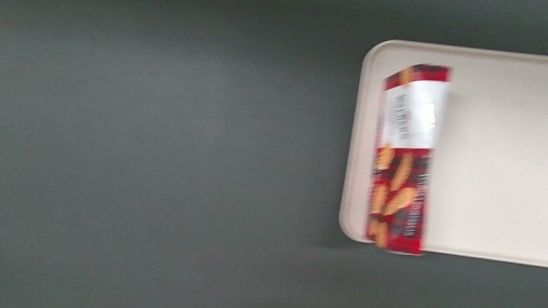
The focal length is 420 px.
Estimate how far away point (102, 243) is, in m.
0.610
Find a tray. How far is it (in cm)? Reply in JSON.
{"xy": [504, 195], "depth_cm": 54.8}
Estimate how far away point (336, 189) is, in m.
0.569
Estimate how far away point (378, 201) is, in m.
0.529
